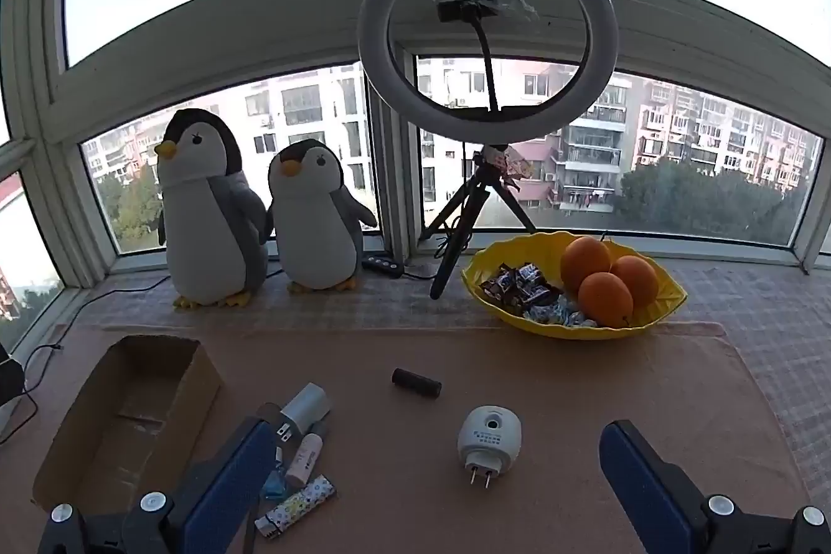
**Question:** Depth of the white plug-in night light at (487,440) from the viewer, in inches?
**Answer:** 11.6 in

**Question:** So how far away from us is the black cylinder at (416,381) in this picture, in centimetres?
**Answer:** 39.5 cm

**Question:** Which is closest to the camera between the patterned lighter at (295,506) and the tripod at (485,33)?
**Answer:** The patterned lighter

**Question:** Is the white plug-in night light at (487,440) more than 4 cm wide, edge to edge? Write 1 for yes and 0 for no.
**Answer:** 1

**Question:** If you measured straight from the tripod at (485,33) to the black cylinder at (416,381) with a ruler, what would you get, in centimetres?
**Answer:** 41.1 cm

